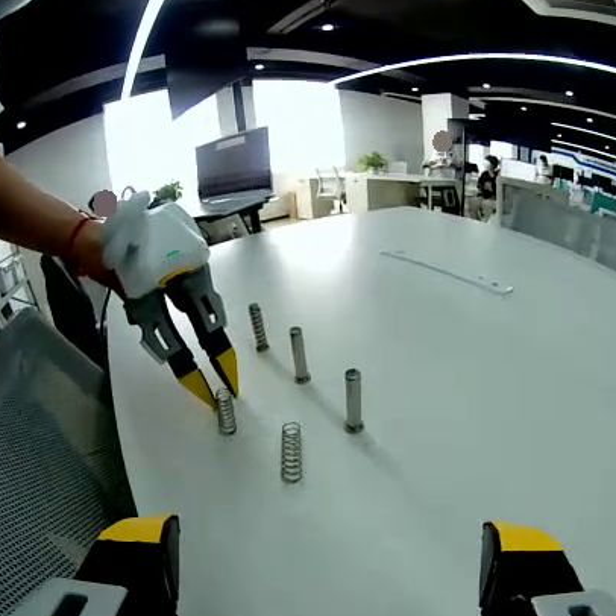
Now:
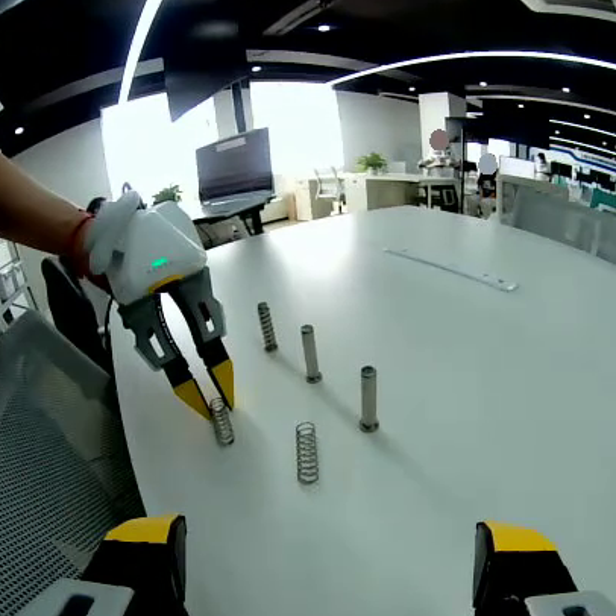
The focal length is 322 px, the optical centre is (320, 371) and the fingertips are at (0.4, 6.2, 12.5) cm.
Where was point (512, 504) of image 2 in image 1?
[500, 507]
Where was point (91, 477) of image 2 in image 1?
[86, 470]
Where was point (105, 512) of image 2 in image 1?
[98, 505]
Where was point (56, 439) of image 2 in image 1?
[52, 433]
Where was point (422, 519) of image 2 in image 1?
[406, 521]
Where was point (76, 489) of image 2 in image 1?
[71, 482]
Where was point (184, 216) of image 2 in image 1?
[185, 213]
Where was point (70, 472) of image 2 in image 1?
[65, 465]
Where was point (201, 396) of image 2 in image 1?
[206, 386]
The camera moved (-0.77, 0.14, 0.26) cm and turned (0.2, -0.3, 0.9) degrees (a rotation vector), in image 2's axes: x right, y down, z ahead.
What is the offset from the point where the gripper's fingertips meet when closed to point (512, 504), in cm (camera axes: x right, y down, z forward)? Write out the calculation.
In image 1: (500, 507)
Lens distortion: too large to triangulate
Estimated depth ≈ 18.8 cm
Right of the camera ≈ 13.8 cm
Down from the camera ≈ 9.6 cm
Offset = (right, down, depth) - fingertips = (13.8, 9.6, 18.8) - (0.4, 6.2, 12.5) = (13.4, 3.4, 6.3) cm
Between the fingers? no
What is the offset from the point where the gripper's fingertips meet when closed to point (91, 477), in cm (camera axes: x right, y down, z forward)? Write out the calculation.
In image 1: (86, 470)
Lens distortion: too large to triangulate
Estimated depth ≈ 22.4 cm
Right of the camera ≈ -20.5 cm
Down from the camera ≈ 9.5 cm
Offset = (right, down, depth) - fingertips = (-20.5, 9.5, 22.4) - (0.4, 6.2, 12.5) = (-20.9, 3.3, 9.9) cm
Between the fingers? no
